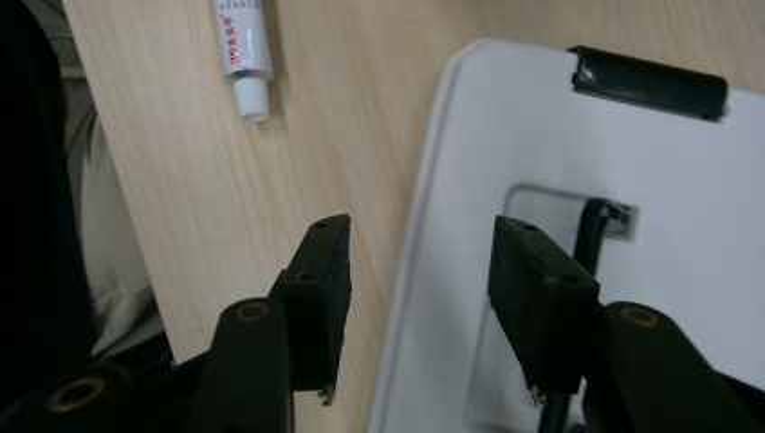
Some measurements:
The estimated depth of the white tube from the camera is 6.8in.
In reality, the white lid is 0.5in wide.
Measured from the camera, the white lid is 6.9in away.
